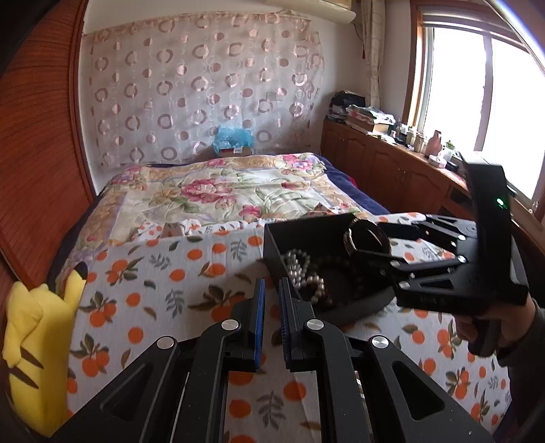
Question: how far the floral quilt at x=218, y=191 from the wooden cabinet at x=392, y=164
Roughly is fine.
Answer: 4 feet.

Question: how far the spot at x=308, y=393 from the spot at x=360, y=185
Roughly is fine.
Answer: 6 feet.

Question: how far the spot at x=406, y=173 from the spot at x=328, y=158
Roughly is fine.
Answer: 3 feet.

